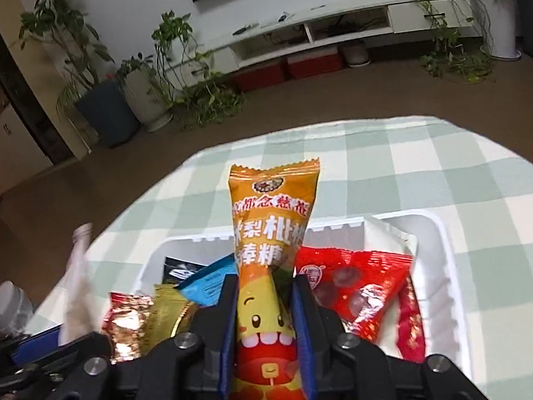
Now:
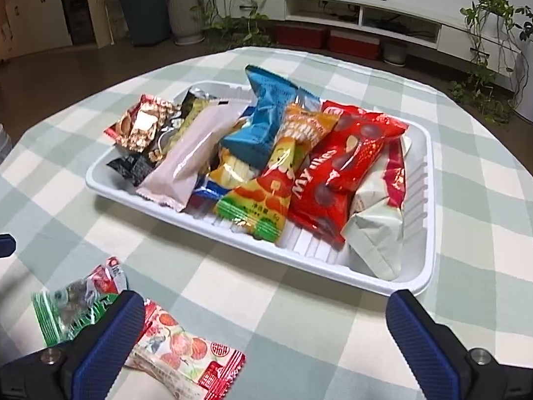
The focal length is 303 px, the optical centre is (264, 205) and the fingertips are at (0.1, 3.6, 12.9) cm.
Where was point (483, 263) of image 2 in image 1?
out of view
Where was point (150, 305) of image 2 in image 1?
out of view
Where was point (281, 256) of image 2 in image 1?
out of view
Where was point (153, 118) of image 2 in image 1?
[134, 316]
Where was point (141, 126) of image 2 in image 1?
[127, 325]
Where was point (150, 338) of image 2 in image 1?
out of view
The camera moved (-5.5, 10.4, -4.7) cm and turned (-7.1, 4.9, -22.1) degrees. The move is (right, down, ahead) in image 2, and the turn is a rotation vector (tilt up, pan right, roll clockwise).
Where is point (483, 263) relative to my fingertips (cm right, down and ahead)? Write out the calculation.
In image 1: out of view, so can't triangulate
Depth ≈ 19.4 cm
Right of the camera ≈ 17.7 cm
Down from the camera ≈ 4.7 cm
From the fingertips = (right, down, depth) - fingertips = (17.7, 4.7, 19.4) - (0.1, 3.6, 12.9) = (17.6, 1.1, 6.5) cm
Between the fingers? no
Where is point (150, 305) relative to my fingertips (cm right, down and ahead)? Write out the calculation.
In image 1: out of view, so can't triangulate
Depth ≈ 17.9 cm
Right of the camera ≈ -7.4 cm
Down from the camera ≈ 6.5 cm
From the fingertips = (right, down, depth) - fingertips = (-7.4, 6.5, 17.9) - (0.1, 3.6, 12.9) = (-7.5, 2.9, 5.0) cm
Between the fingers? no
